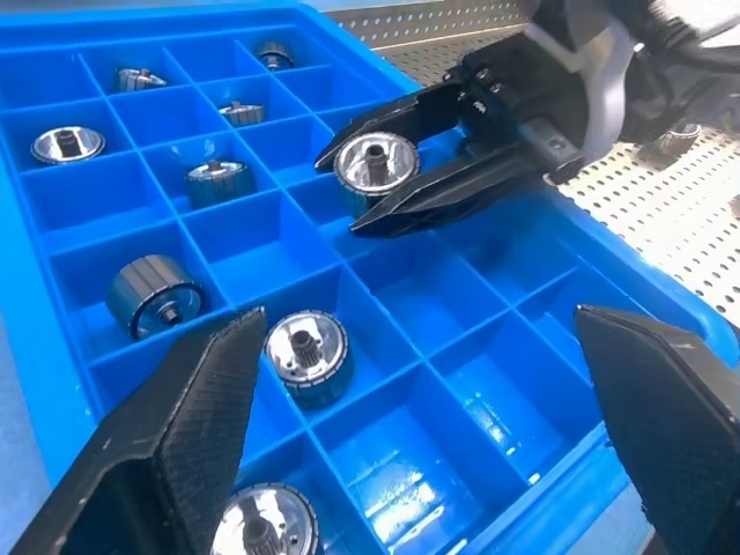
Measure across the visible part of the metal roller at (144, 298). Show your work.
Real size ≈ 3.4 cm
Opposite edges: (113, 314), (190, 276)
Size in pixels = √((190 − 113)² + (314 − 276)²) = 86 px
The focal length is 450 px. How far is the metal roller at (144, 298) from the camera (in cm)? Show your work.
Distance = focal length × real size ÷ size in pixels = 450 × 3.4 ÷ 86 = 17.8 cm
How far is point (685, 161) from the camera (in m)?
0.465
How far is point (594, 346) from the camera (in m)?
0.096
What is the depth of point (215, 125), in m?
0.273
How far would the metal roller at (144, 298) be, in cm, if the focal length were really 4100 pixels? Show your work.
Distance = focal length × real size ÷ size in pixels = 4100 × 3.4 ÷ 86 = 162.1 cm
